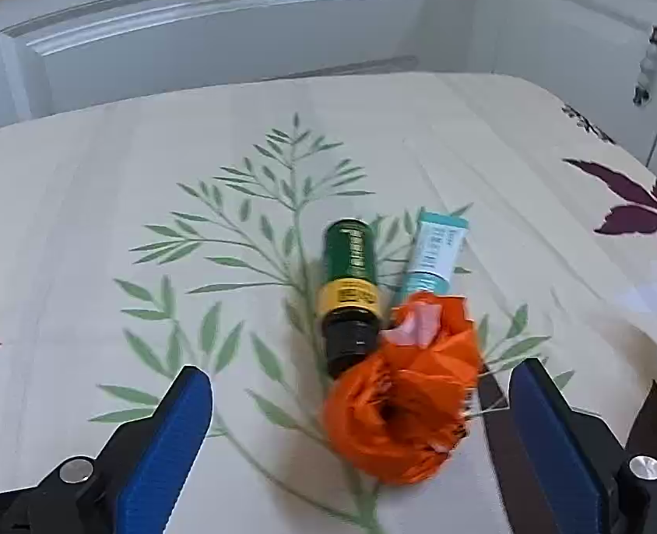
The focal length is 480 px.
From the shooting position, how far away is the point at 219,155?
0.289 metres

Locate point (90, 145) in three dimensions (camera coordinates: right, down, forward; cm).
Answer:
(-17.3, -8.6, 30.6)

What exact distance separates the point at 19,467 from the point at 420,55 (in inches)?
31.61

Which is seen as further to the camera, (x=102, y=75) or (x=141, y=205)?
(x=102, y=75)

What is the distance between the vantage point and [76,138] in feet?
1.036

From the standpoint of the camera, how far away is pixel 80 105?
0.530 metres

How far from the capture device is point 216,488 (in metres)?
0.139

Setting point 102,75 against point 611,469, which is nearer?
point 611,469

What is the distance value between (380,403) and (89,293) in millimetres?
145

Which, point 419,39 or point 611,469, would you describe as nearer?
point 611,469

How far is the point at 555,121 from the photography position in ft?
1.108

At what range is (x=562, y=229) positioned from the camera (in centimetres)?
23.6

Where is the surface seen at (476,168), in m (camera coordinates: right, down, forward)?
(0.091, -0.060, 0.280)

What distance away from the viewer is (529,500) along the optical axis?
0.435 feet

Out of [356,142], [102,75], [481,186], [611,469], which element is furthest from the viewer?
[102,75]

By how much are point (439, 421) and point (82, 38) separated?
580mm

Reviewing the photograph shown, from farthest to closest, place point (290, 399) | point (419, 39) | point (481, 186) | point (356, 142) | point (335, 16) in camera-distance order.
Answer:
1. point (419, 39)
2. point (335, 16)
3. point (356, 142)
4. point (481, 186)
5. point (290, 399)

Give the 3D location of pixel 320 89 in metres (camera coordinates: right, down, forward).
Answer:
(-0.008, -0.143, 0.368)

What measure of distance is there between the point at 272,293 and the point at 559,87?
0.666 metres

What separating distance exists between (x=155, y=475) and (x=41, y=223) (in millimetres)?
216

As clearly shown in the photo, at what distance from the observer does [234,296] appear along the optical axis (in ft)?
0.659

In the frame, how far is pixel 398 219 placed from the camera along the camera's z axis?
0.242 m

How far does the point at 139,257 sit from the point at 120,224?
32 millimetres
